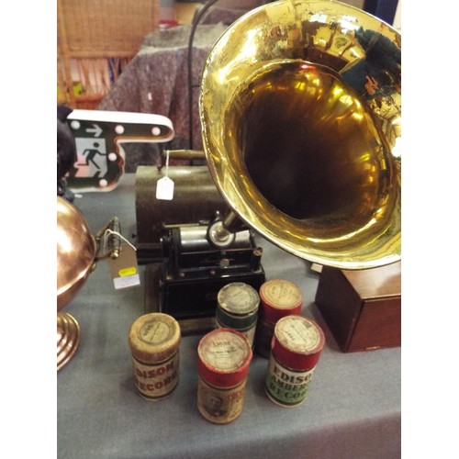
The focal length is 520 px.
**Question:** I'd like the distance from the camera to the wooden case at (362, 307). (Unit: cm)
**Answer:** around 70.5 centimetres

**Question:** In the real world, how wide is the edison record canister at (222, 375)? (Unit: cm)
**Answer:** around 5.7 centimetres

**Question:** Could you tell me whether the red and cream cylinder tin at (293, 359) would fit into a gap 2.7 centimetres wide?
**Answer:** no

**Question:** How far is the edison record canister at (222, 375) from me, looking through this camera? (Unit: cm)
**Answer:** around 59.8 centimetres

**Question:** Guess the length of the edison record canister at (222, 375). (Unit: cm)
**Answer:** around 11.3 centimetres

